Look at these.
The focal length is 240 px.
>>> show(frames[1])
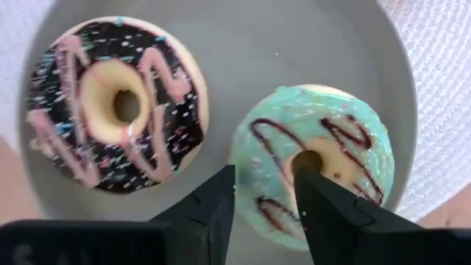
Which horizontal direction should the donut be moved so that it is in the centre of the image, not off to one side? Right.
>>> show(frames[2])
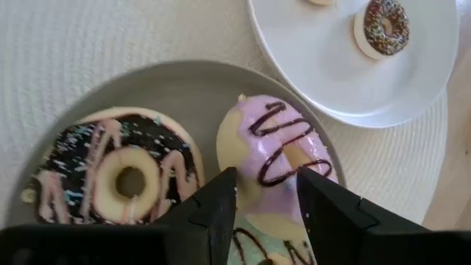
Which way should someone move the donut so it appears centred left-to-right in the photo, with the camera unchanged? Left.
